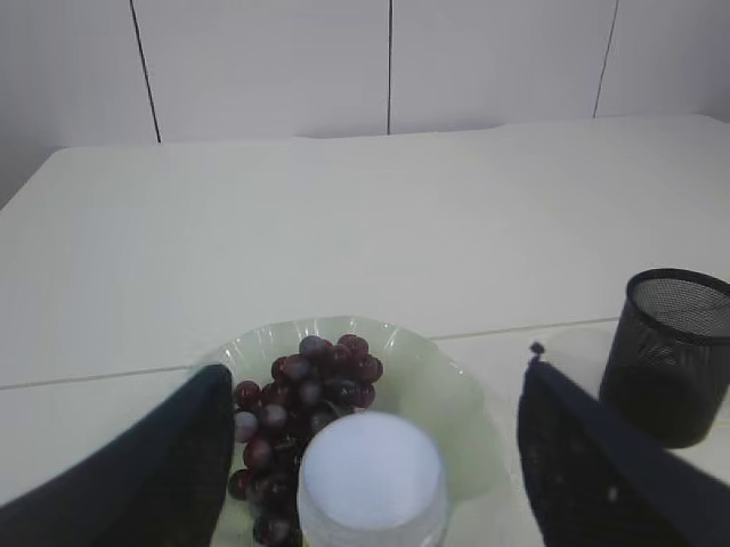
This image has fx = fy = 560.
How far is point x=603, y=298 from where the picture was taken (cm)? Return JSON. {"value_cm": 56.6}
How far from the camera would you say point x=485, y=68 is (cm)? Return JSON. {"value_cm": 97.3}
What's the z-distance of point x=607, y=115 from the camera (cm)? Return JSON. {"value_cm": 105.8}
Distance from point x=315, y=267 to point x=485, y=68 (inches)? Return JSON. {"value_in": 21.6}
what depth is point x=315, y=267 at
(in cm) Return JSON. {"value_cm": 62.6}
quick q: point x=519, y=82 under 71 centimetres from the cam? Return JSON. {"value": false}
